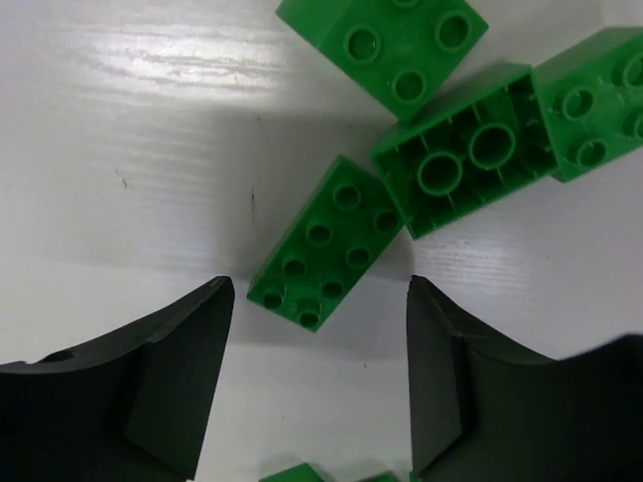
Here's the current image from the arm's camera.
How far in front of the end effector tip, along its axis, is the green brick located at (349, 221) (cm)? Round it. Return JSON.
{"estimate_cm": 1}
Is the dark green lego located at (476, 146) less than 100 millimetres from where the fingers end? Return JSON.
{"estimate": true}
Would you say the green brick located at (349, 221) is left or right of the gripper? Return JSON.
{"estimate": "right"}
